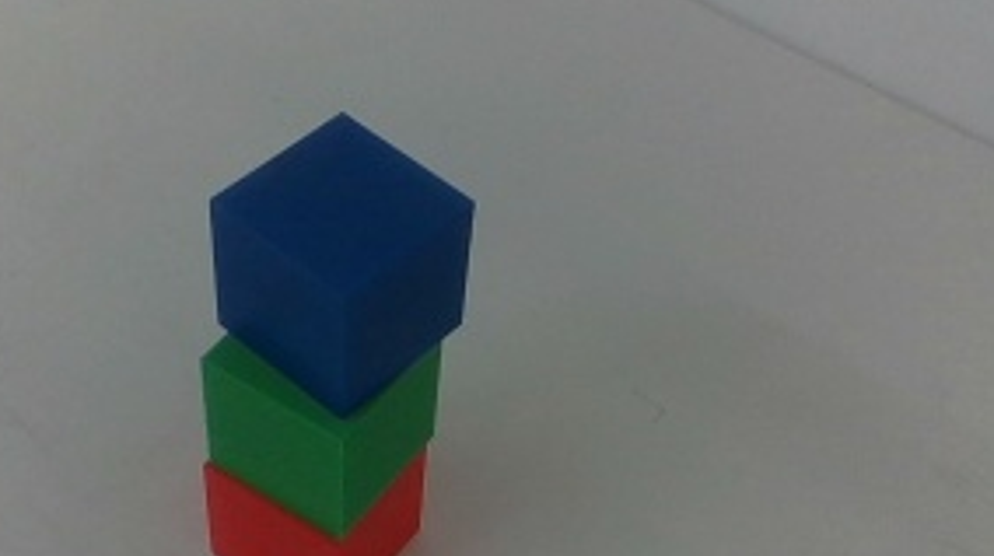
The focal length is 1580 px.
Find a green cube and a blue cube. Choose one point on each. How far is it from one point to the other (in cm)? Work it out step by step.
Green cube: pixel (320, 463), depth ≈ 44.7 cm
Blue cube: pixel (337, 225), depth ≈ 40.5 cm
Difference in the image plane ≈ 6.4 cm
Depth difference = 44.7 - 40.5 = 4.2 cm
Total distance = √(difference in the image plane² + depth difference²) = √(6.4² + 4.2²) = 7.7 cm
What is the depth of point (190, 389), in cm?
57.2
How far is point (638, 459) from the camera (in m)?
0.566
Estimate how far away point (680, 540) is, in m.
0.546
